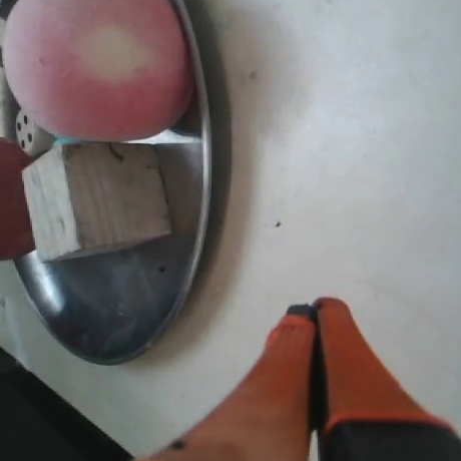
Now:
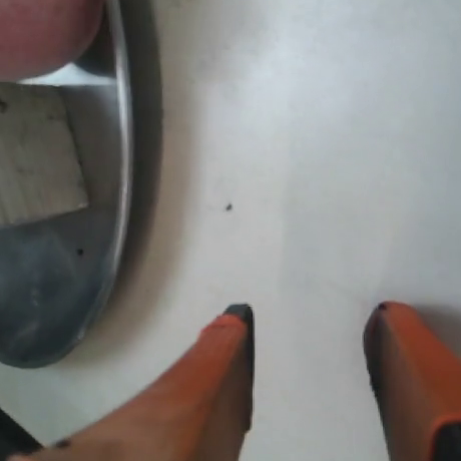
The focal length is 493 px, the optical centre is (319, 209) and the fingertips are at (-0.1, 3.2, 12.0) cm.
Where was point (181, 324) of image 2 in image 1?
[241, 322]
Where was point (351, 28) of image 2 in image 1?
[366, 94]
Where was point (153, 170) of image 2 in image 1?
[222, 202]
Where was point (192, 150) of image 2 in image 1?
[252, 185]
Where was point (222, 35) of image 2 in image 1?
[276, 102]
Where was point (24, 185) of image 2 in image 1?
[127, 216]
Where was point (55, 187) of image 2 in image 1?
[148, 219]
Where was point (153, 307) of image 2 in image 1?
[218, 308]
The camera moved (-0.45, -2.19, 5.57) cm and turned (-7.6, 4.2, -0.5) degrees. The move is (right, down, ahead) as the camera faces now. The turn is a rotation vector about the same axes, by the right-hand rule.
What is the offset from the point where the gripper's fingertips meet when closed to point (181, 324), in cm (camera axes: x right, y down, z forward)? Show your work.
In image 1: (241, 322)
Lens distortion: small
With the camera's turn undone = (241, 322) rotated by (7.6, -4.2, 0.5) degrees = (205, 255)
Parallax in y = 255 - 324 = -69 px
Pixels from centre = 255 - 209 = 46 px
Depth = (focal length * move down - pixels from centre * move ahead) / parallax = (493 * (-2.19) - 46 * 5.57) / (-69) = (-1079.67 - 256.22) / (-69) = -1335.89 / (-69) = 19.4 cm
Right of the camera = (x - centre x) * depth / focal length = (181 - 319) * 19.4 / 493 = -5.4 cm
Down from the camera = (y - centre y) * depth / focal length = (324 - 209) * 19.4 / 493 = 4.5 cm
Offset = (right, down, depth) - fingertips = (-5.4, 4.5, 19.4) - (-0.1, 3.2, 12.0) = (-5.3, 1.3, 7.4) cm
Would closing now pinch that exact spot? no
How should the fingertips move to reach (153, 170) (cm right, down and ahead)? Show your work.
In image 1: (222, 202)
Lens distortion: small
With the camera's turn undone = (222, 202) rotated by (7.6, -4.2, 0.5) degrees = (183, 134)
Parallax in y = 134 - 170 = -36 px
Pixels from centre = 134 - 209 = -75 px
Depth = (focal length * move down - pixels from centre * move ahead) / parallax = (493 * (-2.19) - (-75) * 5.57) / (-36) = (-1079.67 - (-417.75)) / (-36) = -661.92 / (-36) = 18.4 cm
Right of the camera = (x - centre x) * depth / focal length = (153 - 319) * 18.4 / 493 = -6.2 cm
Down from the camera = (y - centre y) * depth / focal length = (170 - 209) * 18.4 / 493 = -1.5 cm
Offset = (right, down, depth) - fingertips = (-6.2, -1.5, 18.4) - (-0.1, 3.2, 12.0) = (-6.1, -4.7, 6.4) cm
Would closing now pinch that exact spot? no
